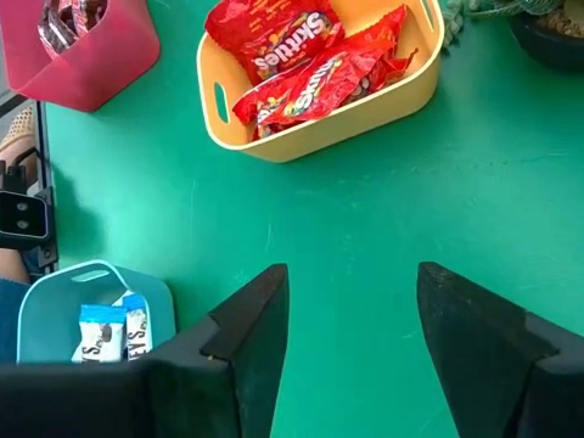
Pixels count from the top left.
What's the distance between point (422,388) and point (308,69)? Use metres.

Around 0.220 metres.

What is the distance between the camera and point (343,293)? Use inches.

Around 10.2 inches.

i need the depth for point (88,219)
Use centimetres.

Around 38.0 centimetres.

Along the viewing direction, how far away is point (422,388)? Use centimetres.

Around 22.8 centimetres.

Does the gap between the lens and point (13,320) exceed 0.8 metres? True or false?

False.

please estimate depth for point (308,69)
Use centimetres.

Around 27.6 centimetres.

